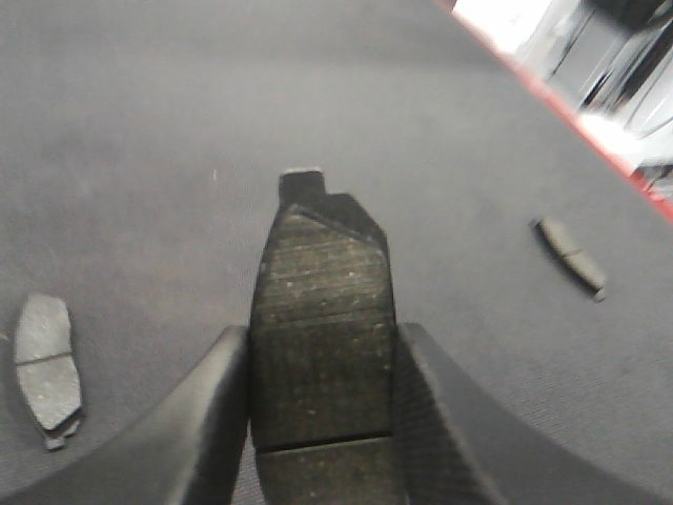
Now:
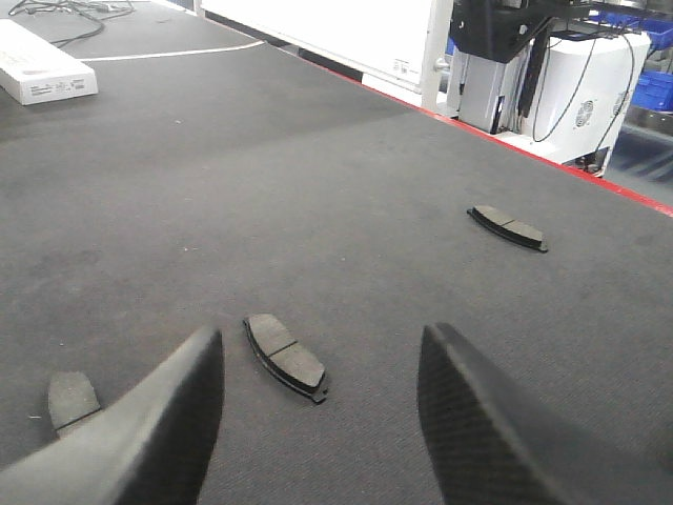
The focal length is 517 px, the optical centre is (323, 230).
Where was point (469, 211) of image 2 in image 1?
[534, 224]
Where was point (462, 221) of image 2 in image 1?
[522, 231]
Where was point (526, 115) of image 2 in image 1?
[626, 101]
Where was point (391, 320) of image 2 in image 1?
hidden
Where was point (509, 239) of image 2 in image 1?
[567, 271]
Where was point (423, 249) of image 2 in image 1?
[468, 256]
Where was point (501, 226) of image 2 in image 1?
[563, 256]
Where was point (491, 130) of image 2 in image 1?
[582, 105]
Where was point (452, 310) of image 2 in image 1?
[477, 344]
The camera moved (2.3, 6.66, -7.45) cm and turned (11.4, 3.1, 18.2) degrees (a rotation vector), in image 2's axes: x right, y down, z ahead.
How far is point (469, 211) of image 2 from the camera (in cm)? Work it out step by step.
Same point in image 1: (534, 224)
Lens distortion: small
With the camera's turn undone = (534, 224) rotated by (-11.4, -3.1, -18.2) degrees = (507, 264)
Shift in y = 264 - 211 = 53 px
Pixels from centre = 264 - 230 = 34 px
Depth = (focal length * move down - pixels from centre * move ahead) / shift = (517 * 6.66 - 34 * (-7.45)) / 53 = (3443.22 - (-253.3)) / 53 = 3696.52 / 53 = 69.7 cm
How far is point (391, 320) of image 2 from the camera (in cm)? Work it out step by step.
Same point in image 1: hidden, so can't triangulate
Depth by eye: about 50.8 cm
